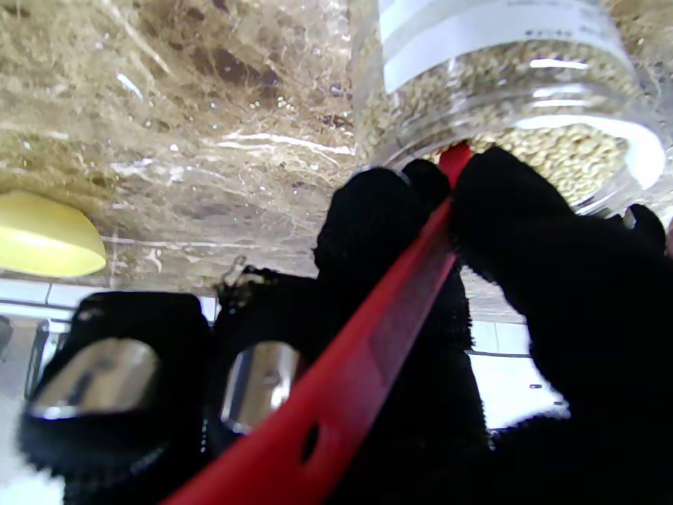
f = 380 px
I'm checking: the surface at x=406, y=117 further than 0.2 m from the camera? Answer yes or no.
no

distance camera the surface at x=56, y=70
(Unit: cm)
17.7 cm

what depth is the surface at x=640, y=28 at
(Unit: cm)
15.6 cm

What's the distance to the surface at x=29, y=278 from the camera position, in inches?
19.6 in

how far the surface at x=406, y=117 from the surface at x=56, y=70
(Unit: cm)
17.4 cm

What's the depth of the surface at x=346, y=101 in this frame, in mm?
195 mm

